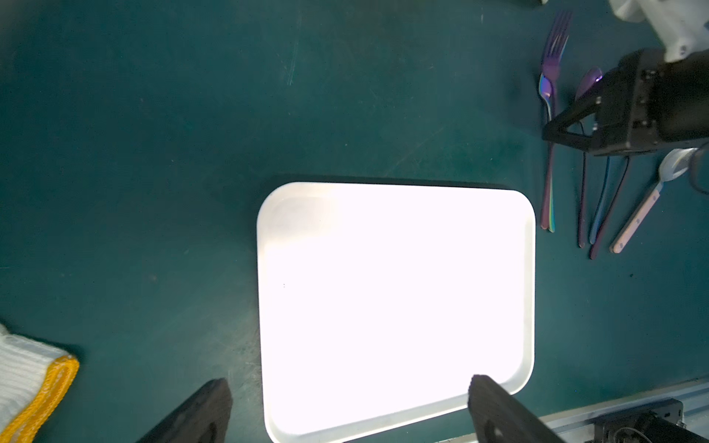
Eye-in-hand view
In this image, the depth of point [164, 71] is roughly 18.7 cm.
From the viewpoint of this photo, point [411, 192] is 25.0 cm away.
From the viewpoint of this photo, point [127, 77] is 18.1 cm away.
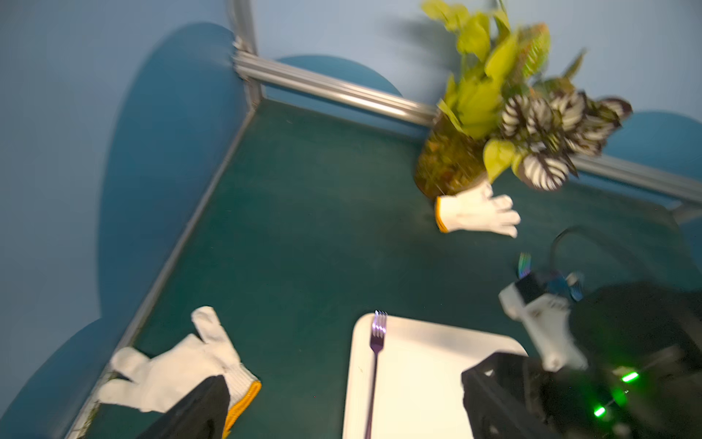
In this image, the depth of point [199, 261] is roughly 41.3 cm.
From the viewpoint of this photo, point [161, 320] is 36.9 cm away.
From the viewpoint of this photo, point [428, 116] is 55.3 cm away.
